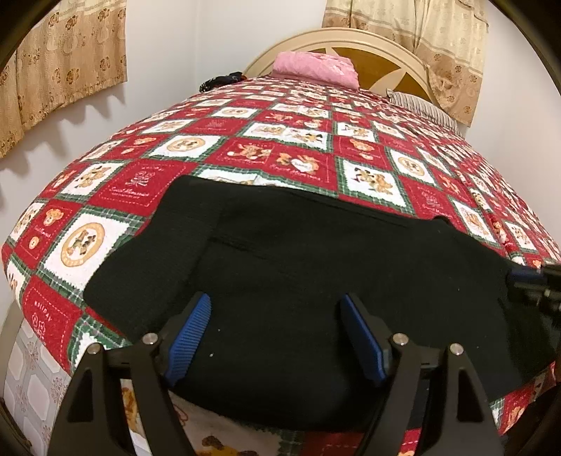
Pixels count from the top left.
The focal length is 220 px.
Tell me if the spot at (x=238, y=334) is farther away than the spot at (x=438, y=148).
No.

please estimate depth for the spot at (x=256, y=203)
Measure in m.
~0.140 m.

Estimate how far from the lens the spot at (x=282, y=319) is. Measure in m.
~0.100 m.

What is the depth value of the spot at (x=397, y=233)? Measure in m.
~0.144 m.

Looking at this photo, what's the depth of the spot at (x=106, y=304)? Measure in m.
~0.087 m.

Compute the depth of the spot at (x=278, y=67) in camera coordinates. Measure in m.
~1.024 m.

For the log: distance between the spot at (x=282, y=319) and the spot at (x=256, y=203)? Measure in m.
~0.076 m.

